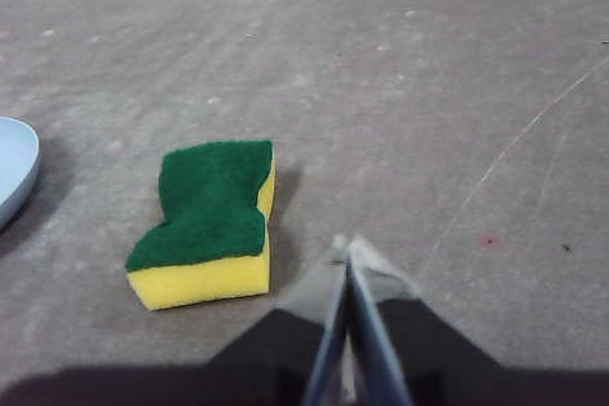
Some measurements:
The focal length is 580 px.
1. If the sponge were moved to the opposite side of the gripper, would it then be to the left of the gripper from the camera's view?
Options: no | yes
no
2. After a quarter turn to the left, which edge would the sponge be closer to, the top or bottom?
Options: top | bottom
bottom
